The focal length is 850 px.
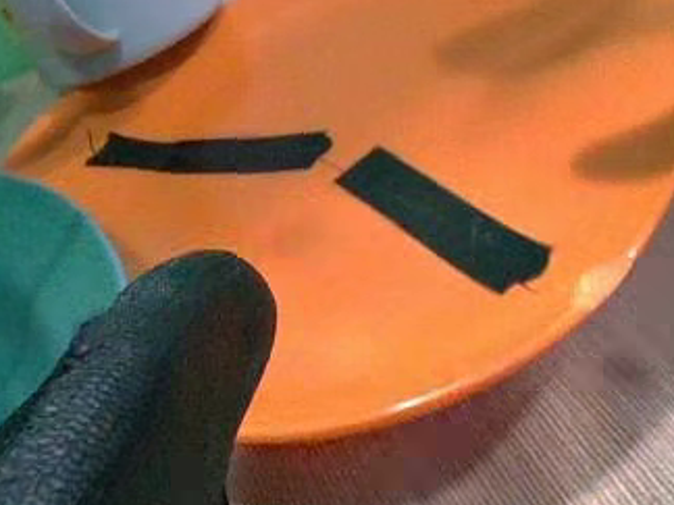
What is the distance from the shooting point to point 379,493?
7.15 inches

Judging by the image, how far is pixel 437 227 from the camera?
21.8 cm

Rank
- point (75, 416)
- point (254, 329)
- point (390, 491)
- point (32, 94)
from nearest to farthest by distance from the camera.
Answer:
point (75, 416) → point (254, 329) → point (390, 491) → point (32, 94)

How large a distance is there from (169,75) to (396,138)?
0.108 m

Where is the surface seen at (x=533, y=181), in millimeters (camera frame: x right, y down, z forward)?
(51, -18, 213)

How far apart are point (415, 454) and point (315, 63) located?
16.2 centimetres

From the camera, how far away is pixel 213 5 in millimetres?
312

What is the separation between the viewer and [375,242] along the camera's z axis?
0.224m

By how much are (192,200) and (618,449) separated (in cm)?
15.1

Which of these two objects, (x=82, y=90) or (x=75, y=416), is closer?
(x=75, y=416)

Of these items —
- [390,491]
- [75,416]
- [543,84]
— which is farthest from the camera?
[543,84]

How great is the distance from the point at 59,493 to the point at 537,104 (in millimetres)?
195

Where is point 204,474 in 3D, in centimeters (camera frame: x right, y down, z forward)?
(-1.3, 2.2, 8.5)

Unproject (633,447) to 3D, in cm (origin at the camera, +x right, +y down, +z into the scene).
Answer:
(6.2, 4.1, 17.0)

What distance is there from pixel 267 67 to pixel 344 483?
0.567 feet

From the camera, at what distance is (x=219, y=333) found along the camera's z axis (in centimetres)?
8.9

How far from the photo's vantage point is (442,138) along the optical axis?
0.243m

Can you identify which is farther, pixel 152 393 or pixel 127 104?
pixel 127 104

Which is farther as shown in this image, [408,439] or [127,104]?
[127,104]

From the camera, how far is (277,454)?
0.196 metres

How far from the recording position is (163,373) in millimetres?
75

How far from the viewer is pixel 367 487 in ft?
0.602

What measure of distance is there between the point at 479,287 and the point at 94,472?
5.62 inches
